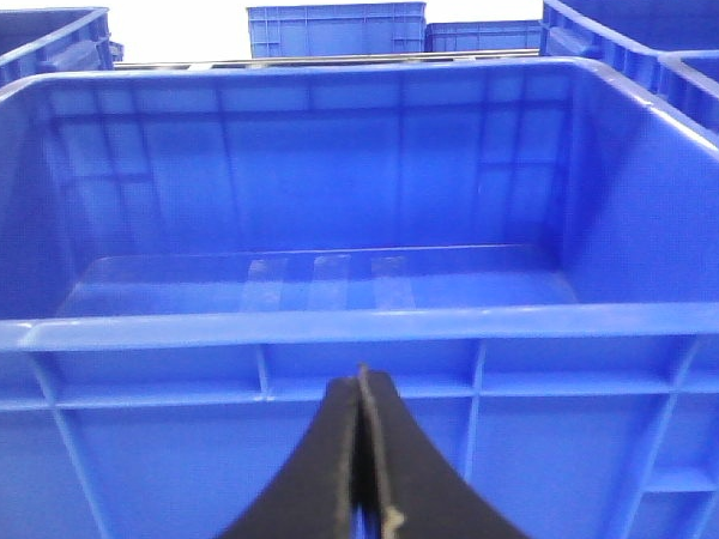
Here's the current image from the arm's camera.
camera distance: the point at column 666, row 55 less than the point at column 367, row 476? Yes or no?
No

camera distance: the point at column 269, row 46 less than the box near column 328, row 332? Yes or no?
No

camera distance: the point at column 636, row 97 less than the point at column 247, row 52? Yes or no?
Yes

How long would a straight line from the box near column 328, row 332 to the point at column 269, row 46 be?
1383 mm

